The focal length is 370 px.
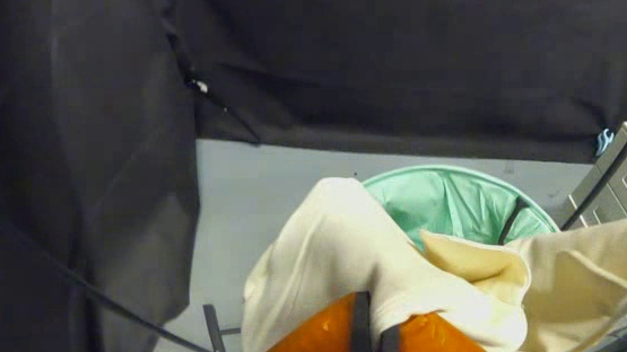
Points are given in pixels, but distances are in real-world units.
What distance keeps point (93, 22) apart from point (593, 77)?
127.0 centimetres

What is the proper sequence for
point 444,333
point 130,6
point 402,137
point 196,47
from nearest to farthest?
point 444,333, point 130,6, point 196,47, point 402,137

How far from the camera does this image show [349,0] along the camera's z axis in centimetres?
75.8

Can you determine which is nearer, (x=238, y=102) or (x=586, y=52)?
(x=586, y=52)

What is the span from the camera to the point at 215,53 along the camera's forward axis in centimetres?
93.6

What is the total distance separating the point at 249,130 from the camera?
3.750 feet

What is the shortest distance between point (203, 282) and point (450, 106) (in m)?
0.923

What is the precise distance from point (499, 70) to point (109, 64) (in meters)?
0.963

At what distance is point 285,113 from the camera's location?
3.650 ft

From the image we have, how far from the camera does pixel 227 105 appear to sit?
42.29 inches

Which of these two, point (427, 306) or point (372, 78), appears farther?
point (372, 78)

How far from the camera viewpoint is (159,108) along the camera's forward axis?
84.5cm

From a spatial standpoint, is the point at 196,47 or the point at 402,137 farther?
the point at 402,137

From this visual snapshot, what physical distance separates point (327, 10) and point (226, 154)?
61.7 centimetres

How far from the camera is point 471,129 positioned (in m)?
1.032

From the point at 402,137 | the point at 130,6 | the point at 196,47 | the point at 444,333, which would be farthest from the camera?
the point at 402,137

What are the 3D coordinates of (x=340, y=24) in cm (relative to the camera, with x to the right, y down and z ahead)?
(5.8, -42.5, 82.0)

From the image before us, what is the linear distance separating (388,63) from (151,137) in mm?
645

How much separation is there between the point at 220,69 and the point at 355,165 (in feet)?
1.730

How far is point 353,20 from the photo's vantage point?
80.5cm

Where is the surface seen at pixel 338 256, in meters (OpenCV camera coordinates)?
(0.011, 0.043, 0.167)

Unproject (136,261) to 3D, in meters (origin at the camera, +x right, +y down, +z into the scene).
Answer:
(-0.432, 0.240, 0.779)

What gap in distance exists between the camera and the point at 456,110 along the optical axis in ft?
3.222
